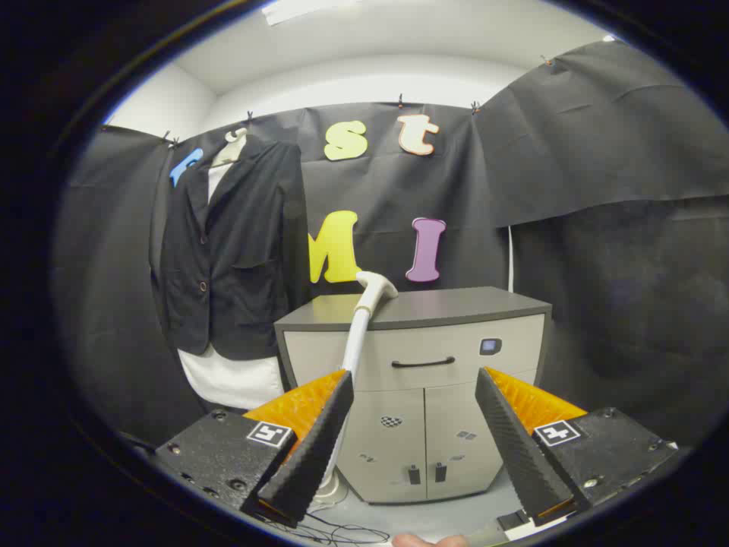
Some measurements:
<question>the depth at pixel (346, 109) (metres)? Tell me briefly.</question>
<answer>Roughly 1.174 m.</answer>
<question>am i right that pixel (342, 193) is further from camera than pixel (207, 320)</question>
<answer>Yes</answer>
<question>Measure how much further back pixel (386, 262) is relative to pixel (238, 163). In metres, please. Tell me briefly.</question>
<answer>About 0.598 m.</answer>
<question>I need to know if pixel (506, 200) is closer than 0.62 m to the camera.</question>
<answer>No</answer>
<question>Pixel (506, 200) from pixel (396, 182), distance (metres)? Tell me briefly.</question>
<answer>About 0.551 m apart.</answer>
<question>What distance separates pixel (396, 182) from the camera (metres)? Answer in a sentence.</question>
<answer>I'd estimate 1.173 m.</answer>
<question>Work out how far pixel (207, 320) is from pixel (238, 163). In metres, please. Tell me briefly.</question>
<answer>About 0.520 m apart.</answer>
